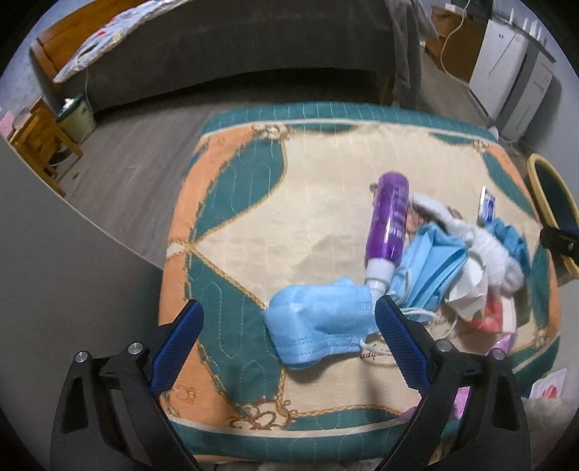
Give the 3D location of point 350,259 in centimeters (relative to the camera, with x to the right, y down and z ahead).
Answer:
(5.2, 1.7, 18.7)

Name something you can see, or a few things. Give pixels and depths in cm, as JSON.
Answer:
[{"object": "crumpled light-blue face mask", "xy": [318, 322], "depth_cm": 13.8}, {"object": "white cap", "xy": [380, 271], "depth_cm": 15.9}]

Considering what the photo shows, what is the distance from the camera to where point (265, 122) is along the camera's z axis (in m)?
0.257

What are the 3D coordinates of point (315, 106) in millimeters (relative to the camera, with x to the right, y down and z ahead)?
(34, -181, 265)

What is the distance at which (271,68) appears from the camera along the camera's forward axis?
0.586 m

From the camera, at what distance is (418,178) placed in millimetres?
220

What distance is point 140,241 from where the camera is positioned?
1.564 ft

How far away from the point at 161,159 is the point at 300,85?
1.878 feet

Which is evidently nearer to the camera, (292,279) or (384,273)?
(384,273)

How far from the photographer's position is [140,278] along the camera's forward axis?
8.03 inches

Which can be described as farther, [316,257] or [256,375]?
[316,257]

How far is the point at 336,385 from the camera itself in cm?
14.2

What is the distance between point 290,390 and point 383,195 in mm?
181

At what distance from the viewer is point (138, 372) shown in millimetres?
50

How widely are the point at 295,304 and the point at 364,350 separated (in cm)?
7.2

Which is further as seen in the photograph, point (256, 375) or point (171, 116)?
point (171, 116)

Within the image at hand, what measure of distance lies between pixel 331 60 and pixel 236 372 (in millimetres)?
769

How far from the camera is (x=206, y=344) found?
159mm
